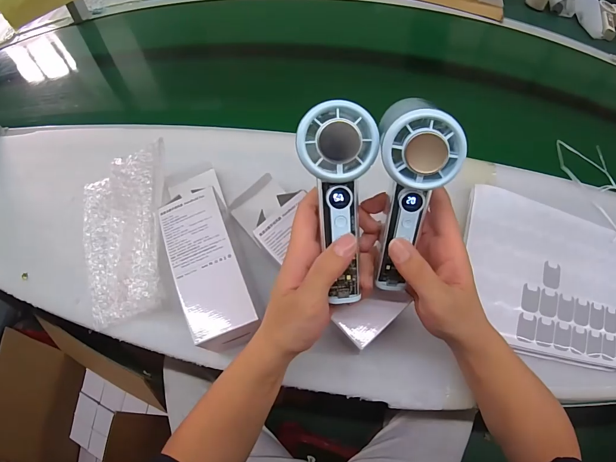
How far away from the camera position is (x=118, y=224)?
41.6cm

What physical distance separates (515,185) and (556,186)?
0.241 feet

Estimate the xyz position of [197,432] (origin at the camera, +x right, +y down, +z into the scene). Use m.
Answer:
(-0.110, 0.189, 0.300)

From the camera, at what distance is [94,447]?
0.71 meters

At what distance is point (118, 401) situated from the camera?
77.4 centimetres

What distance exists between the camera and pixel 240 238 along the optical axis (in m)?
0.44

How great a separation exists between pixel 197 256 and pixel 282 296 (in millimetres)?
130

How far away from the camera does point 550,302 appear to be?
360 millimetres

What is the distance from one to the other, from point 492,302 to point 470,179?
6.87 inches

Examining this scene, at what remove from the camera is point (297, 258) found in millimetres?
280

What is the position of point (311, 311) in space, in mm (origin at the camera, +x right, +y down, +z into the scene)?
(2, 58, 260)

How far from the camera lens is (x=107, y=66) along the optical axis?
1124mm

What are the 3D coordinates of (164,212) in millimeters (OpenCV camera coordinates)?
(-161, -20, 387)

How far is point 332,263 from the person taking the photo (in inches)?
10.15

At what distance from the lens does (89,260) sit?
1.394 ft

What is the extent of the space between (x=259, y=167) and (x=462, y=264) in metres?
0.29
